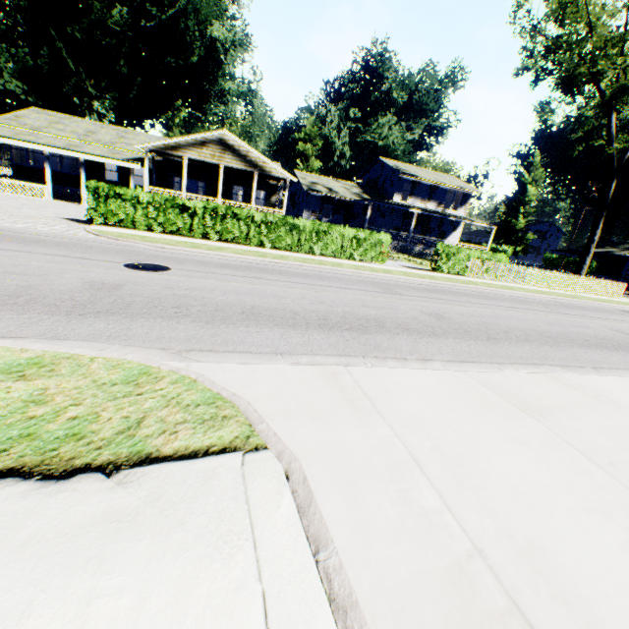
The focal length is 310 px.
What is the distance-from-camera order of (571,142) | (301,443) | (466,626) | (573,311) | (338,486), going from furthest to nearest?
(571,142) > (573,311) > (301,443) > (338,486) > (466,626)

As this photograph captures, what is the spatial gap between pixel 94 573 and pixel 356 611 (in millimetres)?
1382

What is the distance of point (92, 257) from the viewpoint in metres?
8.36

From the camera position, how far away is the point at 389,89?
47.1 meters

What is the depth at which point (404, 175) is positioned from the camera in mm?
33625

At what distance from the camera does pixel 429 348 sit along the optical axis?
6059 mm

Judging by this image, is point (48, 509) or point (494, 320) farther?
point (494, 320)

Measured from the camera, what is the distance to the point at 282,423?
3109 mm

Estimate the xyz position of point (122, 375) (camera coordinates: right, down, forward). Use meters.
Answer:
(-2.03, 0.65, 3.33)

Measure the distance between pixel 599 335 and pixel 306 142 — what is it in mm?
45272

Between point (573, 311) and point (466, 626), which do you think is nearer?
point (466, 626)

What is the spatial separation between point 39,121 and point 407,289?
102 ft

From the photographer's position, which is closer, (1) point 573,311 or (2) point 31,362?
(2) point 31,362

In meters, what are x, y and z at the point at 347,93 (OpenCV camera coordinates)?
(5.11, -34.25, 48.81)

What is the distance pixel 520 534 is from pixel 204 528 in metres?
2.31

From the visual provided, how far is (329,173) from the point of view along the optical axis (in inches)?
2247

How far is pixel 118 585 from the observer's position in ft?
5.24

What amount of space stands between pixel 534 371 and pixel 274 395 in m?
4.99

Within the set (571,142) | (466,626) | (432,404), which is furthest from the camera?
(571,142)

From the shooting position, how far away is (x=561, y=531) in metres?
2.48

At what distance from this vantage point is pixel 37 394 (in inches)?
111

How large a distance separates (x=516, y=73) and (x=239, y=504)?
39549 millimetres

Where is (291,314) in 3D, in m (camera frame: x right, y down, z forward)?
(-0.49, -0.01, 6.65)
